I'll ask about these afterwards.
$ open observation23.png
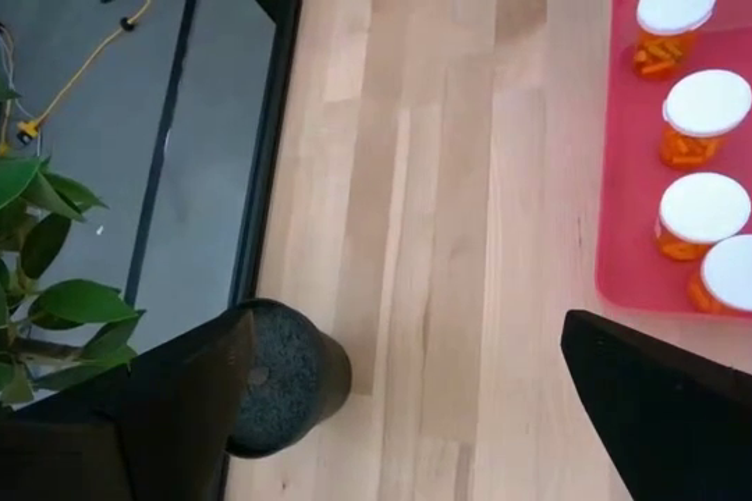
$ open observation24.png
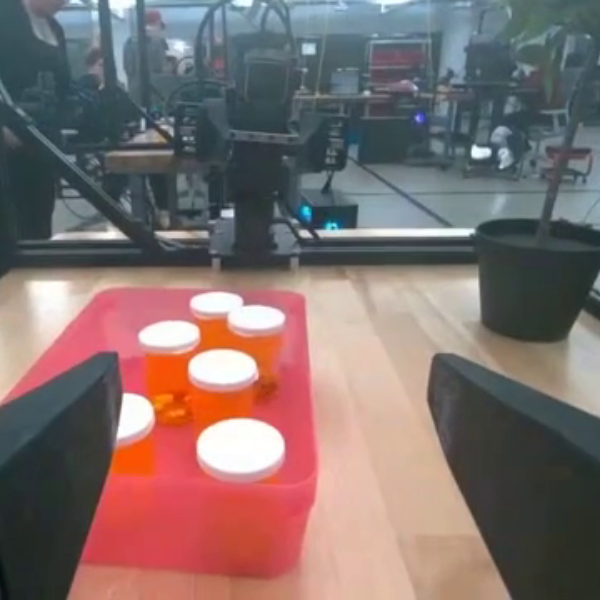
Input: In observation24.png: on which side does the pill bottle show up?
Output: left
